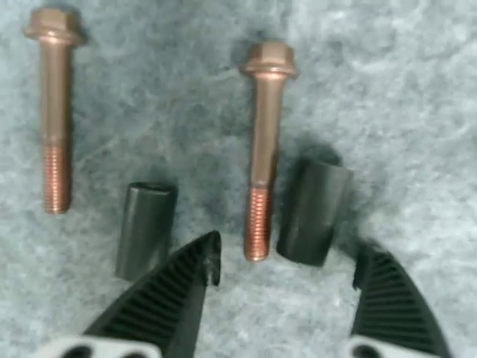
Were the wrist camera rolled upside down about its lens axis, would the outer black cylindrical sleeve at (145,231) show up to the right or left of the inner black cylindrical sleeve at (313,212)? Right.
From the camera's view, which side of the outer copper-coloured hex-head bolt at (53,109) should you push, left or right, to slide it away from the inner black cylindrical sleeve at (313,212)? Right.
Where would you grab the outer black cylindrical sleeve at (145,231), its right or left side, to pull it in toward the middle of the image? Right.
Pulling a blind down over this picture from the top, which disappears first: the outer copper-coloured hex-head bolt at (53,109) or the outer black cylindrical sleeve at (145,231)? The outer copper-coloured hex-head bolt.
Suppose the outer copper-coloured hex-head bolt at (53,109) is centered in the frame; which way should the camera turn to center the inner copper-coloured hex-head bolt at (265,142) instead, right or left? Right.
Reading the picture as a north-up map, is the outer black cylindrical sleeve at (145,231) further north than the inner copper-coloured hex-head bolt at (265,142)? No.
